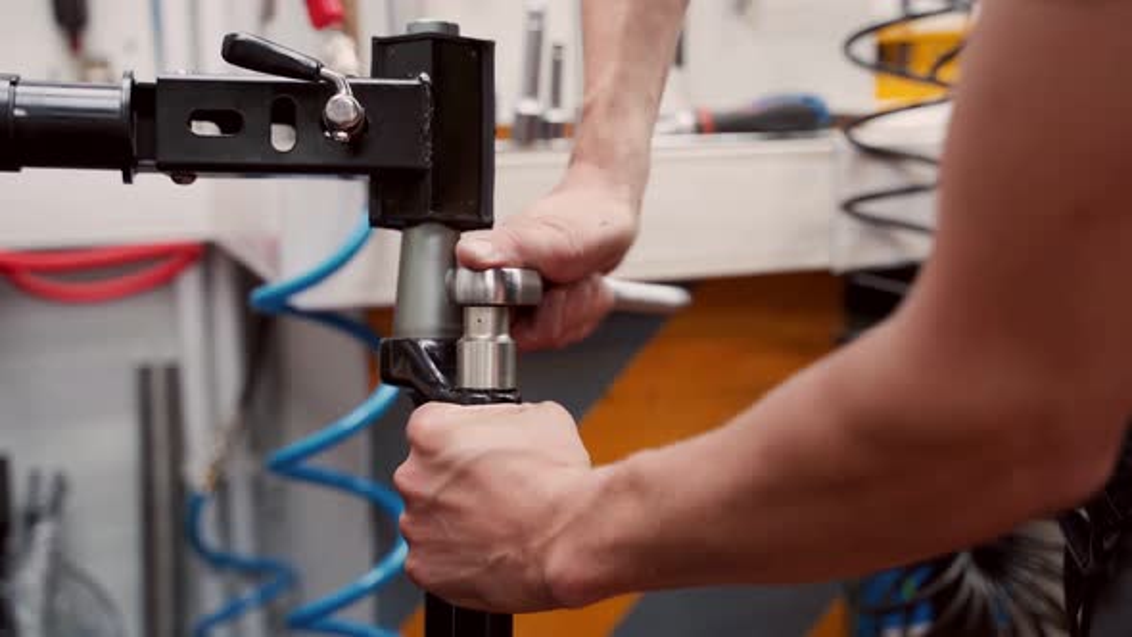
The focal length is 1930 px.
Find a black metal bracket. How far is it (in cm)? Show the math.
Location: (284, 104)
Edges: (139, 123), (426, 131)
Span in pixels = √((426 − 139)² + (131 − 123)²) = 287 px
Physical span ≈ 13.3 cm
Depth = focal length × physical span ÷ span in pixels = 1930 × 13.3 ÷ 287 = 89.4 cm
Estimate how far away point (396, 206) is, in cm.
93.2
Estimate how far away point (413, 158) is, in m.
0.910
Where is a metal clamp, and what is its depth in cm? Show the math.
Location: (300, 70)
Edges: (229, 33), (365, 121)
Span in pixels = √((365 − 229)² + (121 − 33)²) = 162 px
Physical span ≈ 7.3 cm
Depth = focal length × physical span ÷ span in pixels = 1930 × 7.3 ÷ 162 = 87.0 cm
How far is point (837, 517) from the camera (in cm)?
74.6
